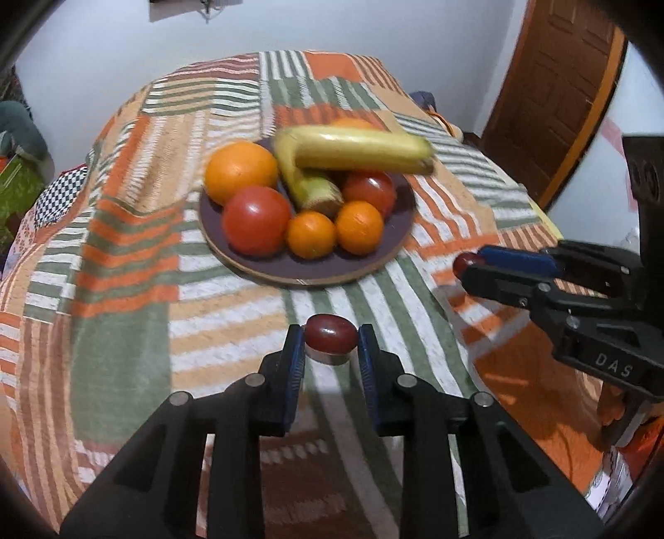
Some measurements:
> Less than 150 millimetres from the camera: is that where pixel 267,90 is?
no
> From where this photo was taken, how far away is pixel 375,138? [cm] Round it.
17 centimetres
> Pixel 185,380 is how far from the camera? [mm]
127 millimetres
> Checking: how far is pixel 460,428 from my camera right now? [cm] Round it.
6 centimetres
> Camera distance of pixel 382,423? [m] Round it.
0.06 metres
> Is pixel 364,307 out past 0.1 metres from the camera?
yes
